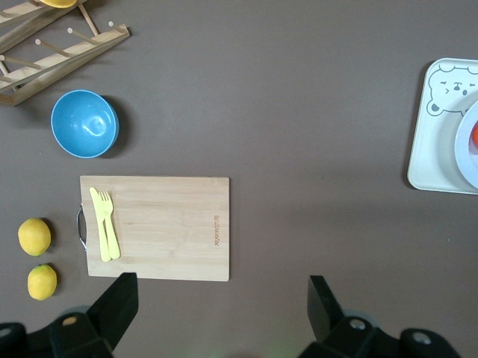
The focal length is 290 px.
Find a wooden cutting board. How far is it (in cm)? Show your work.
Pixel: (172, 219)
Opposite edges: (86, 227), (228, 229)
Size in pixels = √((228 − 86)² + (229 − 227)²) = 142 px
Real size ≈ 32.5 cm
Depth = focal length × real size ÷ size in pixels = 290 × 32.5 ÷ 142 = 66.4 cm
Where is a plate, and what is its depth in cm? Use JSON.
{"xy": [465, 148], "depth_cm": 59.7}
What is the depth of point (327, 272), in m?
0.658
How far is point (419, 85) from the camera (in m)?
0.586
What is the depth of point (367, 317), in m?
0.671
